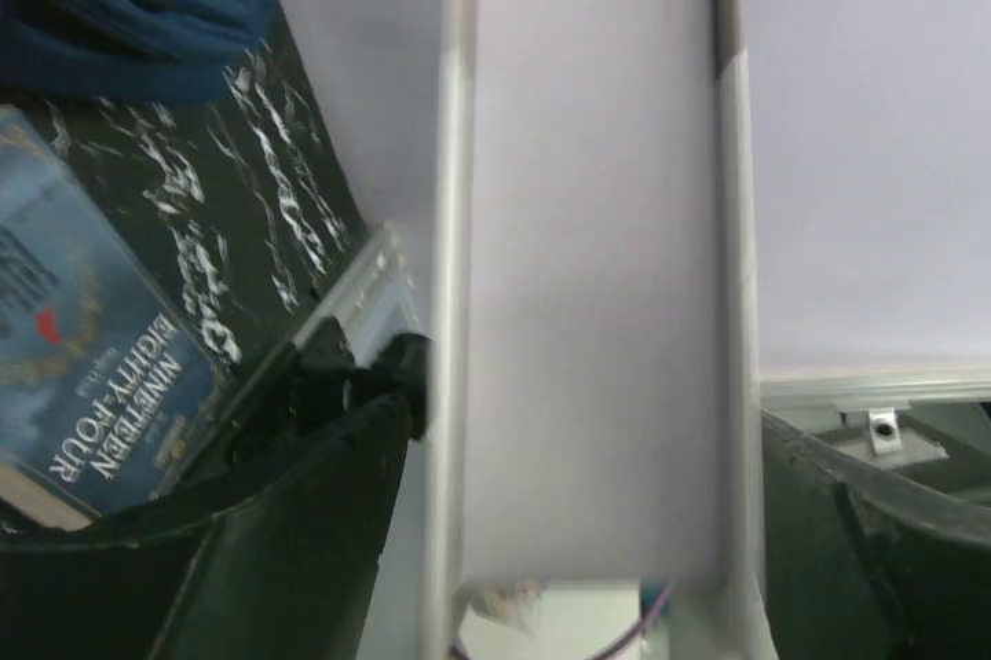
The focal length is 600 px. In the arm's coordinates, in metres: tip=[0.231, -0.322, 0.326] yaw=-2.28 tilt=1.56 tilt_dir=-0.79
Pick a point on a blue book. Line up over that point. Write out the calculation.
Blue book: at (110, 377)
Spot straight below the gripper: left of the picture
Gap right in the picture ≈ 0.118 m
Gap up in the picture ≈ 0.107 m
Picture right, in the arm's axes = (cos(yaw), sin(yaw)) = (cos(-2.28), sin(-2.28)) = (-0.651, -0.759)
Picture up, in the arm's axes = (-sin(yaw), cos(yaw)) = (0.759, -0.651)
Move = gap right · picture right + gap up · picture up = 0.118 · (-0.651, -0.759) + 0.107 · (0.759, -0.651) = (0.004, -0.159) m
Target = tip + move = (0.231, -0.322) + (0.004, -0.159) = (0.235, -0.481) m
Length of the move = √(0.004² + (-0.159)²) = 0.159 m
Lined up before moving (within 0.02 m)? 0.159 ≥ 0.02, so no
